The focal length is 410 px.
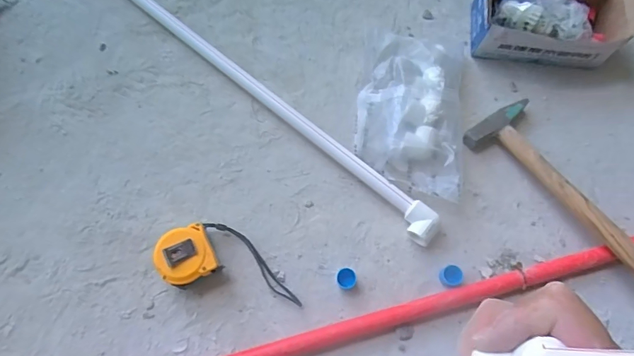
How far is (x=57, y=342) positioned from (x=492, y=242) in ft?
1.693

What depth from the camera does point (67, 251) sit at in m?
0.488

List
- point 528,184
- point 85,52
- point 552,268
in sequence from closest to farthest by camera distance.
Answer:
point 552,268 → point 528,184 → point 85,52

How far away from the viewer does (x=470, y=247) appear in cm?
50.4

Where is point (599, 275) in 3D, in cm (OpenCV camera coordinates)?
(33.9, 11.7, 49.2)

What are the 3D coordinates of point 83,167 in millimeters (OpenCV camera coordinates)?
(-300, -13, 525)

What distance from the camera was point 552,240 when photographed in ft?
1.661

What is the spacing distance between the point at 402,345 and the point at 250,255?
0.669 ft

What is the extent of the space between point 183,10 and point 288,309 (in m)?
0.462

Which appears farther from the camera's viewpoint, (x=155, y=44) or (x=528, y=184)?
(x=155, y=44)

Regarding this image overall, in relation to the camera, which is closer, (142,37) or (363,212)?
(363,212)

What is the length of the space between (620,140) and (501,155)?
6.50 inches

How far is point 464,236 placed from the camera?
51.1cm

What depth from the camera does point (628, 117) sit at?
562 mm

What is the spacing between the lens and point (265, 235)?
19.89 inches

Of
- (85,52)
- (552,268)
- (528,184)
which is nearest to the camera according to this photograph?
(552,268)

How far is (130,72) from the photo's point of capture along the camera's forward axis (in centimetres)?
58.7

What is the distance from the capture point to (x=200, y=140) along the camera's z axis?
54.7 cm

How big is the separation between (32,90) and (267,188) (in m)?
0.359

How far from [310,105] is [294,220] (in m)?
0.163

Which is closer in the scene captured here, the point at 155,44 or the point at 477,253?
the point at 477,253

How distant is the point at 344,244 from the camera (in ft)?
1.661

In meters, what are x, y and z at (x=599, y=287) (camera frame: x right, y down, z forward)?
(0.339, 0.132, 0.492)
